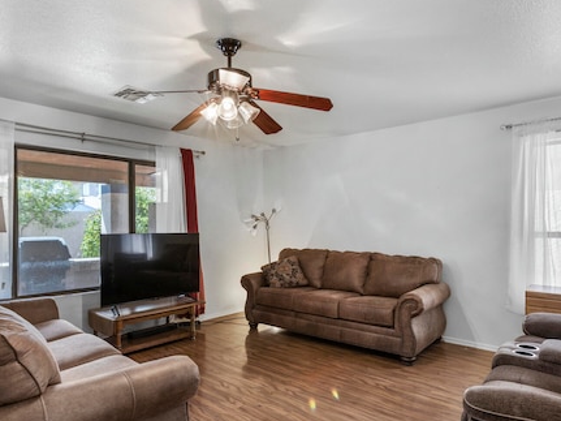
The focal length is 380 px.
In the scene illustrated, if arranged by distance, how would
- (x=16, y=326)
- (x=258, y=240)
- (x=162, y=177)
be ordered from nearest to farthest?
(x=16, y=326) → (x=162, y=177) → (x=258, y=240)

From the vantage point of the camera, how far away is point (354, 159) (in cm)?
503

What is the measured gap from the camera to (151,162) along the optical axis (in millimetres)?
4567

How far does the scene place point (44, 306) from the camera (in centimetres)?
303

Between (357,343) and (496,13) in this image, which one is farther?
(357,343)

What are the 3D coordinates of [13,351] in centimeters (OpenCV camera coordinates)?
(-96, 50, 128)

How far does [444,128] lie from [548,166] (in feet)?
3.58

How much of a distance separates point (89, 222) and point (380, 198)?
344 centimetres

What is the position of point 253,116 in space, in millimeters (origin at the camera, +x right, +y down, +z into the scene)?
(-197, -644, 2639)

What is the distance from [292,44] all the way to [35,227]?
9.86 ft

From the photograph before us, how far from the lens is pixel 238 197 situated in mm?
5570

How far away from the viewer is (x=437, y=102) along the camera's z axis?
3824 mm

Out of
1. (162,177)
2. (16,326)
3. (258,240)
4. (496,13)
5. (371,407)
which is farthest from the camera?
(258,240)

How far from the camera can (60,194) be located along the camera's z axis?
3807 millimetres

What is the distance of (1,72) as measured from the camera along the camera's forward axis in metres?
2.83

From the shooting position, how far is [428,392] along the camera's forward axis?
2.92 m

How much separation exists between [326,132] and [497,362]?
338 cm

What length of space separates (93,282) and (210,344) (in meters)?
1.46

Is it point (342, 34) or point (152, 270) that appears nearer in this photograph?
point (342, 34)

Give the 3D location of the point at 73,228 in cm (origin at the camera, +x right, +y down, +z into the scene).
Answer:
(-221, 20, 389)

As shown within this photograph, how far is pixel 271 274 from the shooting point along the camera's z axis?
475cm

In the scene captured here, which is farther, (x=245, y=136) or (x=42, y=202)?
(x=245, y=136)

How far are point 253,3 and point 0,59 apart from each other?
1.92 meters
